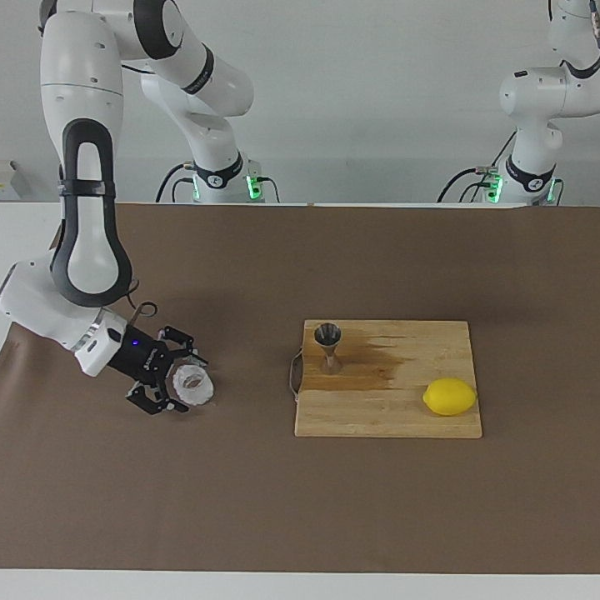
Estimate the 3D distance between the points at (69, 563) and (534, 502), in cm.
73.7
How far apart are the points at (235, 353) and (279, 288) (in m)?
0.177
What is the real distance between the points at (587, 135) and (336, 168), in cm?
92.2
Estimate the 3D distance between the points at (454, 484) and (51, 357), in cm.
79.5
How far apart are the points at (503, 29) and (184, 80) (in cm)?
99.3
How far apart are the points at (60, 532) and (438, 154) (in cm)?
161.6
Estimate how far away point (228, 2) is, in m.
1.458
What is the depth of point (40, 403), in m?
0.935
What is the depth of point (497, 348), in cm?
101.7
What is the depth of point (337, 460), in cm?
88.1
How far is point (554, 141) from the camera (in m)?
1.217
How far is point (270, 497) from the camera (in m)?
0.844
